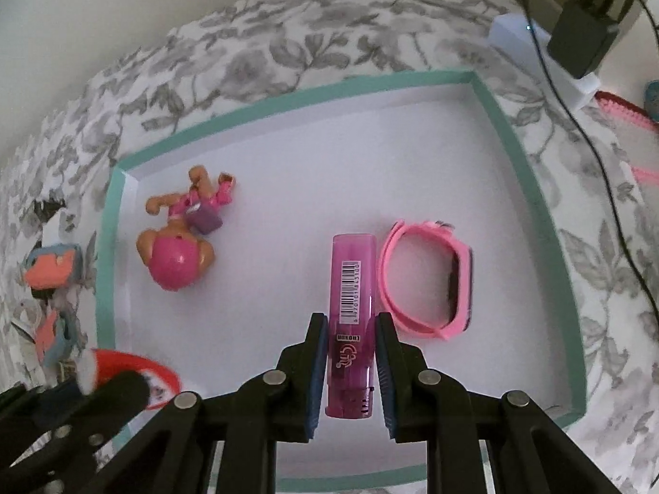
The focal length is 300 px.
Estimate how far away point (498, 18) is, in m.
0.191
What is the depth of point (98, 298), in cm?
15.1
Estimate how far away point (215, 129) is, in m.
0.186
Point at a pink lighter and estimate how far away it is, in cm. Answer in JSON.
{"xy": [354, 251], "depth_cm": 12.5}
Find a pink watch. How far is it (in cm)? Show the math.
Position in the image: (436, 232)
Opposite edges: (422, 336), (425, 221)
Size in pixels = √((425 - 422)² + (336 - 221)²) = 115 px
True size ≈ 6.0 cm
Distance from the camera = focal length × true size / size in pixels = 300 × 6.0 / 115 = 15.7 cm
